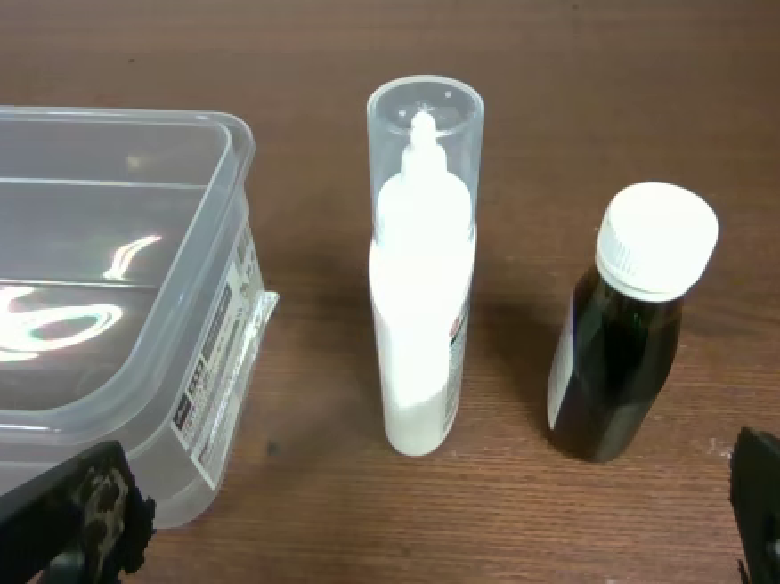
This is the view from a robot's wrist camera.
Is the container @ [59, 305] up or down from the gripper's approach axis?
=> down
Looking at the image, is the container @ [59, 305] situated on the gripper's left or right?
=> left
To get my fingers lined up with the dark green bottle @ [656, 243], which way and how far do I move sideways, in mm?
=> right: 66
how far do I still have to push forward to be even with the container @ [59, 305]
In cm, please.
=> 17.8
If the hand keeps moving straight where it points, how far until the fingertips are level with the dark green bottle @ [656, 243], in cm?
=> 7.0
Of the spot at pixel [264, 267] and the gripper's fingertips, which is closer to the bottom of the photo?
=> the gripper's fingertips
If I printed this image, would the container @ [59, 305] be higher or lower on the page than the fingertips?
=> higher
